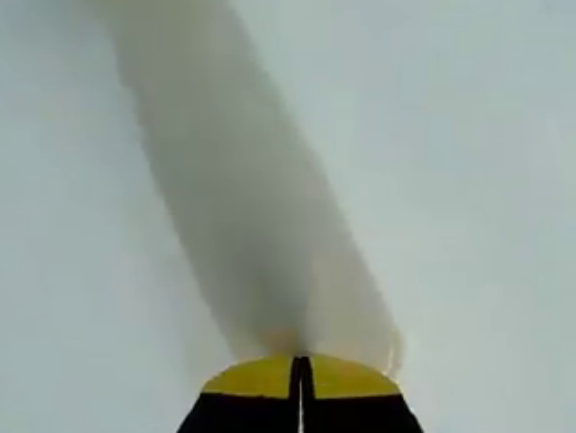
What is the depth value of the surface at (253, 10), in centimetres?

I'd say 18 centimetres.

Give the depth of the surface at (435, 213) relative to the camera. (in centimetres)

Looks like 16 centimetres.

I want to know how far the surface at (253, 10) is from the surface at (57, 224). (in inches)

It's about 6 inches.

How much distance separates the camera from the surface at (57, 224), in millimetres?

Roughly 164 millimetres.

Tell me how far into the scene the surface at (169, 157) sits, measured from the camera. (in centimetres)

The depth is 17 centimetres.

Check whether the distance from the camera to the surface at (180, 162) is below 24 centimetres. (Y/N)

Y

